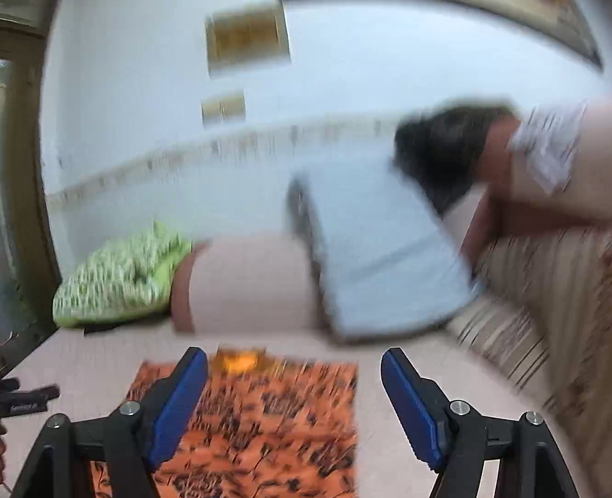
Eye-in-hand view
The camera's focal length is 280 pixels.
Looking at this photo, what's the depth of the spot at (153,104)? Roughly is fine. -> 84 cm
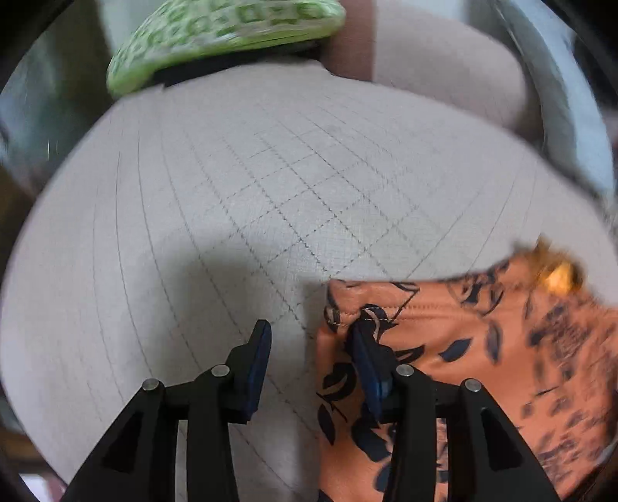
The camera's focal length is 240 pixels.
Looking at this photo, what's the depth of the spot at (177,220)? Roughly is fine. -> 13 cm
